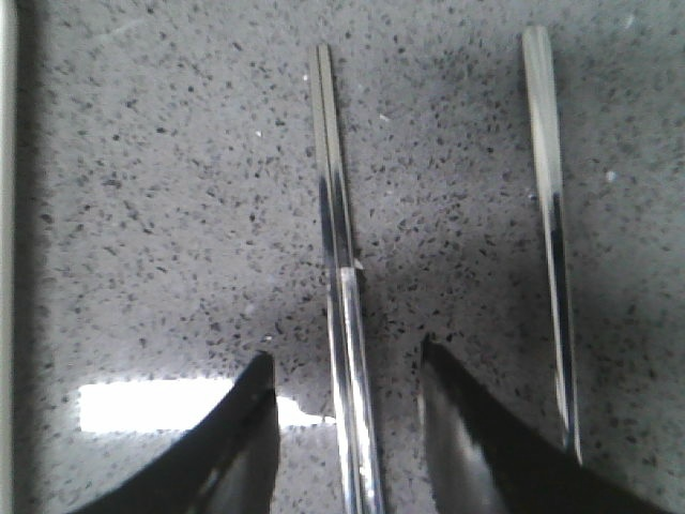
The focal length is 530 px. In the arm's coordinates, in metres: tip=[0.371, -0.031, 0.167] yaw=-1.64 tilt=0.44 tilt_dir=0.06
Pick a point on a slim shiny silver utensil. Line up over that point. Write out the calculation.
Slim shiny silver utensil: pixel (362, 493)
Where the gripper would land: (361, 355)
Error right in the picture ≈ -0.001 m
Error up in the picture ≈ -0.043 m
Picture right, in the arm's axes = (cos(yaw), sin(yaw)) = (cos(-1.64), sin(-1.64)) = (-0.069, -0.998)
Picture up, in the arm's axes = (-sin(yaw), cos(yaw)) = (0.998, -0.069)
Move = error right · picture right + error up · picture up = -0.001 · (-0.069, -0.998) + (-0.043) · (0.998, -0.069) = (-0.043, 0.004) m
Target = tip + move = (0.371, -0.031) + (-0.043, 0.004) = (0.328, -0.027) m
Length of the move = √((-0.043)² + 0.004²) = 0.043 m
Already lined up (within 0.02 m)? 0.043 ≥ 0.02, so no
